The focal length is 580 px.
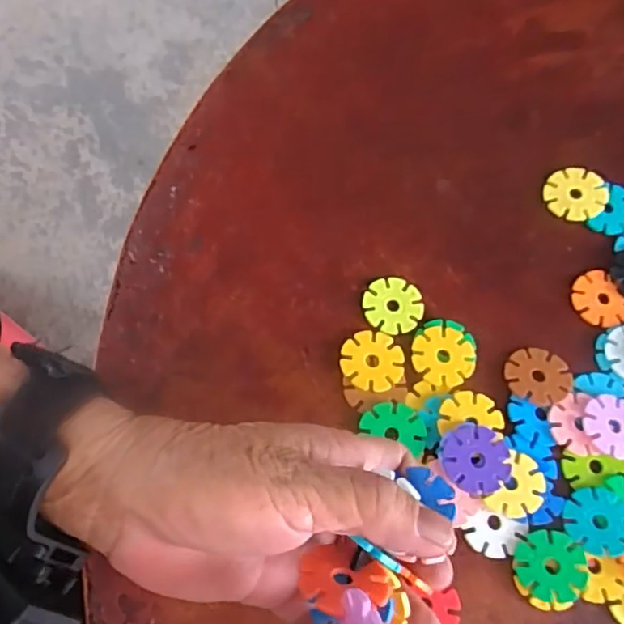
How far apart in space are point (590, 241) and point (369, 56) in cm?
16.8

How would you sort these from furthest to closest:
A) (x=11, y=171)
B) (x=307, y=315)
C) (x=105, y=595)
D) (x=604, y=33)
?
(x=11, y=171) > (x=604, y=33) > (x=307, y=315) > (x=105, y=595)

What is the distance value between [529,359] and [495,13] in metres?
0.228

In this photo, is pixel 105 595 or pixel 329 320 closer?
pixel 105 595

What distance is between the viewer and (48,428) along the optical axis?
0.177 m

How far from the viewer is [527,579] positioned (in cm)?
27.7

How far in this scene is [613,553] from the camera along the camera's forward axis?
283mm

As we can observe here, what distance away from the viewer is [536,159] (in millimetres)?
368

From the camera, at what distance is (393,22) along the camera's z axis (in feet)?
1.278

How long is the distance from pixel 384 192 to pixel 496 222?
0.065 metres

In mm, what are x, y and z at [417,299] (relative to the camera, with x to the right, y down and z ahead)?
(53, -4, 323)

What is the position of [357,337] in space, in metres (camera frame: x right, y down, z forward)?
(0.021, 0.015, 0.308)

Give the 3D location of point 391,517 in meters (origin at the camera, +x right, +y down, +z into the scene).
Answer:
(0.023, 0.064, 0.178)

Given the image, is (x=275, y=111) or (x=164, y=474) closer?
(x=164, y=474)

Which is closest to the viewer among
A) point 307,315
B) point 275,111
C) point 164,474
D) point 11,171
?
point 164,474

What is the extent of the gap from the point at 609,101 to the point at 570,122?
3.0cm

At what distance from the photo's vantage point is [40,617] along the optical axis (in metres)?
0.176

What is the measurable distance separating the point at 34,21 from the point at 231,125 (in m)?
0.860

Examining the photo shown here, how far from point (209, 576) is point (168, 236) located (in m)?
0.188

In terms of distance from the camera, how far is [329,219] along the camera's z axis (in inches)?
13.15

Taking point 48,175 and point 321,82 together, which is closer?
point 321,82

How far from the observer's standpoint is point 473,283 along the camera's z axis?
33.5 cm

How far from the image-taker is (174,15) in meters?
1.047
